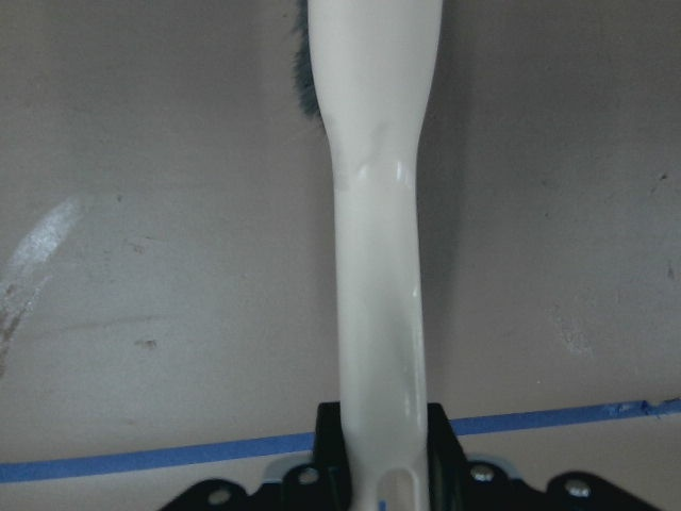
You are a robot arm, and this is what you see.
Which one's nearer, point [343, 175] or point [235, 485]?
Answer: point [235, 485]
Quick sanity check: point [343, 150] more than 7.4 inches out from the camera?
Answer: nope
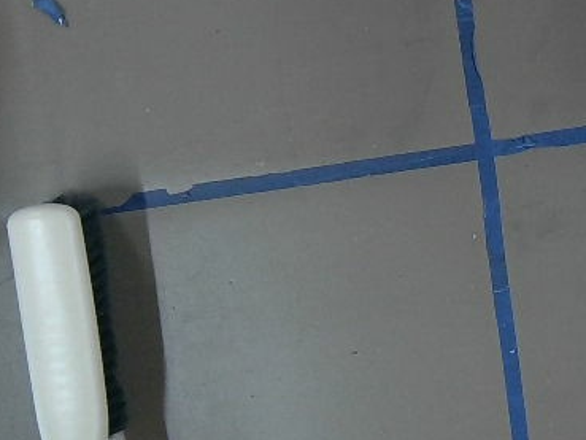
Quick sanity check: point [516, 178] more than 9 inches out from the camera?
Answer: yep
